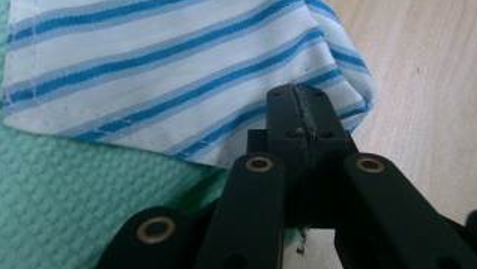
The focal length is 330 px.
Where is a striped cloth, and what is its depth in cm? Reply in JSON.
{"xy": [168, 21], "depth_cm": 12.0}
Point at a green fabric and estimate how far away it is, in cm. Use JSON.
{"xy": [45, 193], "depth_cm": 10.1}
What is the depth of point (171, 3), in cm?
12.2
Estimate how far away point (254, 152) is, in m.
0.07
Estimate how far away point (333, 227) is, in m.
0.08
